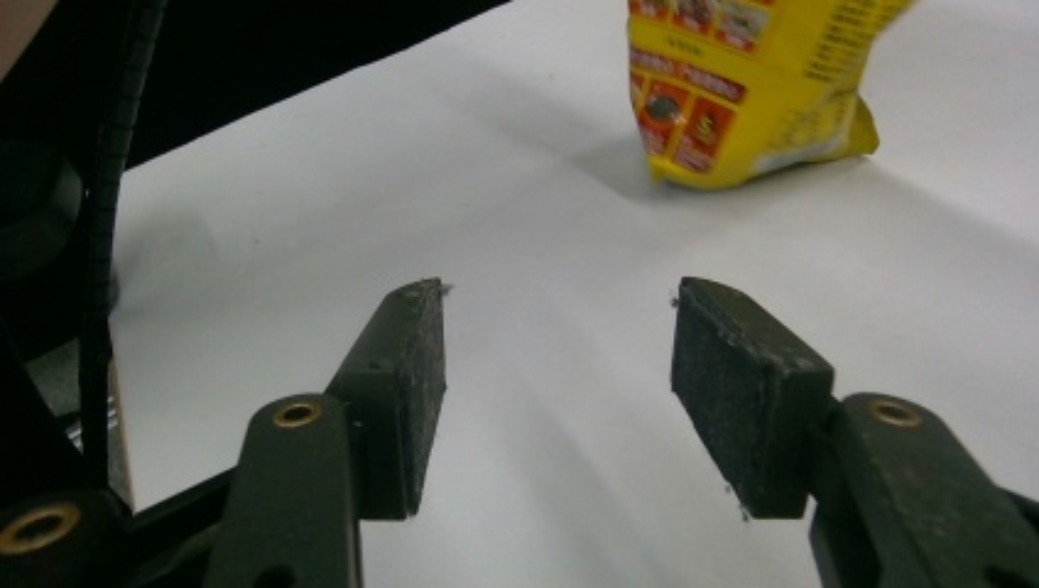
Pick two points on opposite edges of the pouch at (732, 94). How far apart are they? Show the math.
Physical size ~ 7.8 cm
Edge pixels: (630, 94), (858, 94)
Apparent size = 858 - 630 = 228 px
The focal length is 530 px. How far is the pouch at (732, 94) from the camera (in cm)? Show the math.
Depth = focal length * physical size / apparent size = 530 * 7.8 / 228 = 18.1 cm
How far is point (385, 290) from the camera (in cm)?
21.8
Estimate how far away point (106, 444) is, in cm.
21.7
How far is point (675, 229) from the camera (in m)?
0.21
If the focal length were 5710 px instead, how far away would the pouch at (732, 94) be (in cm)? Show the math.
Depth = focal length * physical size / apparent size = 5710 * 7.8 / 228 = 195.3 cm
